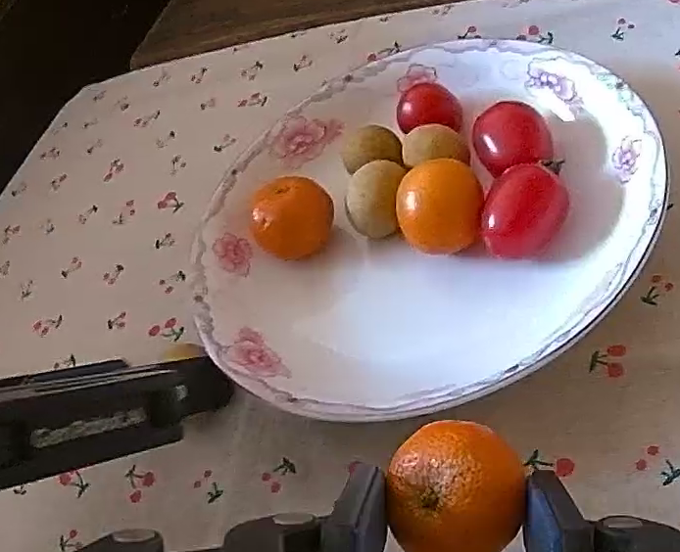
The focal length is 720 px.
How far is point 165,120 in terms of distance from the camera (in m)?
0.441

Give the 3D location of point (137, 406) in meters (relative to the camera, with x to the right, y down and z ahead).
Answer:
(-0.054, 0.034, 0.187)

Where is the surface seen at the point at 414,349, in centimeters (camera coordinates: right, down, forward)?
(2.7, 2.6, 26.0)

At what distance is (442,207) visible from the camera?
0.860ft

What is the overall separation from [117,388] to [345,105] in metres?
0.196

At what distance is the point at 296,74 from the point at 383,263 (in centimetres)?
17.2

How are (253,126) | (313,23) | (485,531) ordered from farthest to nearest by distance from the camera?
(313,23) → (253,126) → (485,531)

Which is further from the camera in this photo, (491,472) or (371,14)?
(371,14)

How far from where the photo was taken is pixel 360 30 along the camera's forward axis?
0.409 meters

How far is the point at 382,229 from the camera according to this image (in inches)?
11.32

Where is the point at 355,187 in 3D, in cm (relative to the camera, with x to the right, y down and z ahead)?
(0.6, -3.5, 28.8)

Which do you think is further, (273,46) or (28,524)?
(273,46)

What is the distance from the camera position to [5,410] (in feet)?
0.508

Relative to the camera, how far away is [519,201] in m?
0.250

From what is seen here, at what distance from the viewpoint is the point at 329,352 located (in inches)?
10.77

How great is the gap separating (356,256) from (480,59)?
0.106m

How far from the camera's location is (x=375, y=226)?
287mm

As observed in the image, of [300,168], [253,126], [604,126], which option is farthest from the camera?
[253,126]

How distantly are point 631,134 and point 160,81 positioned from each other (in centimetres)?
32.9

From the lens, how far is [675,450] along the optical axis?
0.204 metres

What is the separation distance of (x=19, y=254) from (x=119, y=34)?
31.0cm

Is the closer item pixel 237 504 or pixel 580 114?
pixel 237 504
